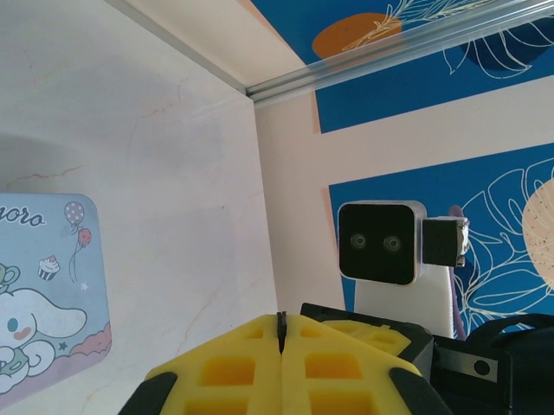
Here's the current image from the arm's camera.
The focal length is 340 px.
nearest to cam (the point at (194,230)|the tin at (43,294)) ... The tin at (43,294)
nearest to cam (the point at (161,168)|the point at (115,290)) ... The point at (115,290)
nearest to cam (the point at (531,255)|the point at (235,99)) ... The point at (531,255)
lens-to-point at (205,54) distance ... 23.4 inches
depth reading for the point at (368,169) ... 26.7 inches
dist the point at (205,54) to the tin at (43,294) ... 19.4 inches
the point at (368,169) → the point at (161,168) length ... 15.9 inches
